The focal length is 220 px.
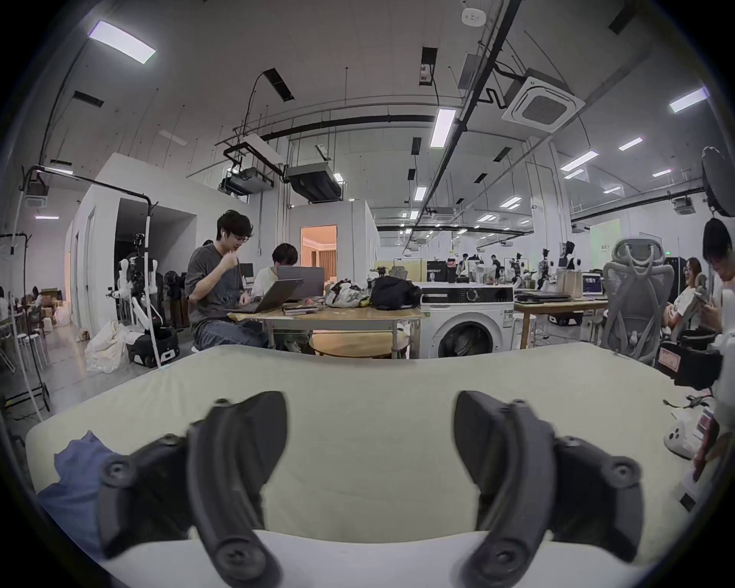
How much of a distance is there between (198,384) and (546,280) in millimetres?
5819

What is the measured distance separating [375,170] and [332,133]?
249.9 cm

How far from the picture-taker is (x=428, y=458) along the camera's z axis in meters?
0.32

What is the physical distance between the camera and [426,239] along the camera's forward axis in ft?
25.65

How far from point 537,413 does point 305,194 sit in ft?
19.83

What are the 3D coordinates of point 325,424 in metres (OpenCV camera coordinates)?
(-0.098, 0.297, 0.438)

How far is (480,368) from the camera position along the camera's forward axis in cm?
72.2

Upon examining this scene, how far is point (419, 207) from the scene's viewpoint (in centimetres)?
776.5

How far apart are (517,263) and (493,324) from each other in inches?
220.42

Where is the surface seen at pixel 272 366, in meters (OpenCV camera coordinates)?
(-0.367, 0.277, 0.759)

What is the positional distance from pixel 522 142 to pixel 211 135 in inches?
347.89

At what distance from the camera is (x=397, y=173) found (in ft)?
23.88

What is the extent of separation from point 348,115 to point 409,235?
4698 mm

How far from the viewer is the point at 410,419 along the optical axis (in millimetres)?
455

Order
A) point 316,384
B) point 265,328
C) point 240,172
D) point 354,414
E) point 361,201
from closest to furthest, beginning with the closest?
point 354,414
point 316,384
point 265,328
point 240,172
point 361,201

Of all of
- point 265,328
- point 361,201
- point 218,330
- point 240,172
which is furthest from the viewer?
point 361,201

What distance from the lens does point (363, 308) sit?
1115mm

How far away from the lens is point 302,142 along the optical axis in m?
5.28

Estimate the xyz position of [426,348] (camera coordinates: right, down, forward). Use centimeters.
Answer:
(33.3, 30.6, 118.1)

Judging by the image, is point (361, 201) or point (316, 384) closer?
point (316, 384)

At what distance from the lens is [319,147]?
5.54 metres

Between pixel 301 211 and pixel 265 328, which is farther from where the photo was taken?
pixel 301 211

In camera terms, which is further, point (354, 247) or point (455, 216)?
point (455, 216)
